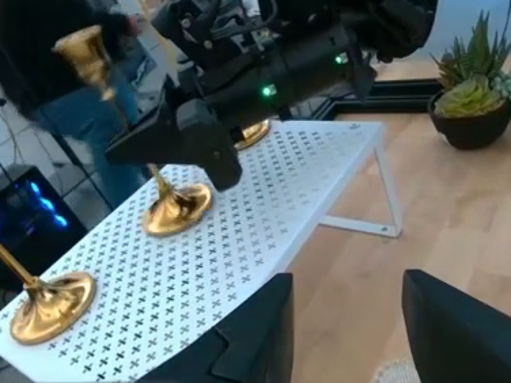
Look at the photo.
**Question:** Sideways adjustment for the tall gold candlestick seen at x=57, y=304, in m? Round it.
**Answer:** left by 0.19 m

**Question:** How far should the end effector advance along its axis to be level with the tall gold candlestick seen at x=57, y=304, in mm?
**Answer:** 181 mm

